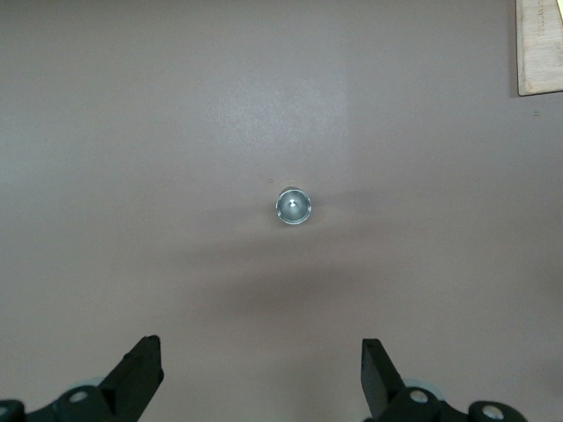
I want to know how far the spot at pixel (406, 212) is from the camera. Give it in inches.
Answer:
Its depth is about 22.9 in.
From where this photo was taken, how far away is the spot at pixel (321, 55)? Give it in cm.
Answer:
Close to 53.9 cm.
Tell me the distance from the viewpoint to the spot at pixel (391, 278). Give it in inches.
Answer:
23.7 in.
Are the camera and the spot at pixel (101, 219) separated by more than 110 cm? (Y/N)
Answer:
N
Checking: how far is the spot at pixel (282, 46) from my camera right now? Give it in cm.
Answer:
About 53.6 cm from the camera.
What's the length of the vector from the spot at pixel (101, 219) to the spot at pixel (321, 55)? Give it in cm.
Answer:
Best guess: 45.5 cm.
